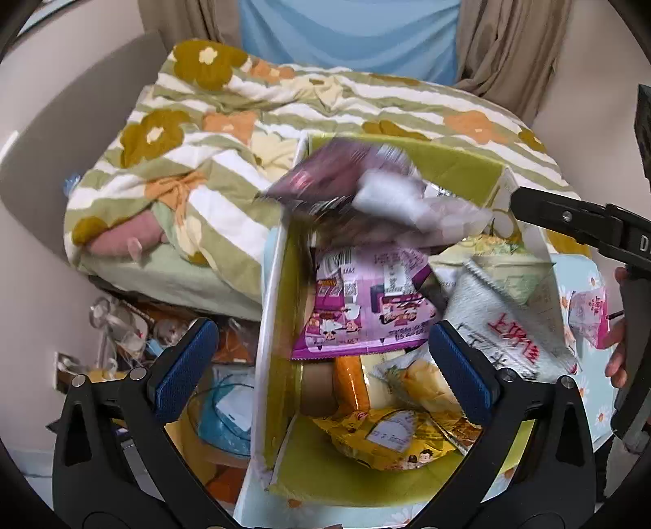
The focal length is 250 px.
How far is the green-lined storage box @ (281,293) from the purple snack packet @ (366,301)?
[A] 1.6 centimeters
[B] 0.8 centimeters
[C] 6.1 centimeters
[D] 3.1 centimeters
C
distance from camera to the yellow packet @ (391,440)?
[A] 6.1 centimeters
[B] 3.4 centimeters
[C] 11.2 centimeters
C
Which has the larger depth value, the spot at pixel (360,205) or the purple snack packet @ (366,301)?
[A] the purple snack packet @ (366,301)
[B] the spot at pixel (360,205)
A
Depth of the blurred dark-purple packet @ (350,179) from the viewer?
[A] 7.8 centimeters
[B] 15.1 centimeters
B
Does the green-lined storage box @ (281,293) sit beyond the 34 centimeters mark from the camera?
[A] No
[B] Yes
A
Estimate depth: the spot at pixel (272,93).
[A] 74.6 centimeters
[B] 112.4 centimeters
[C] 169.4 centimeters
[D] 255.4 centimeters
A
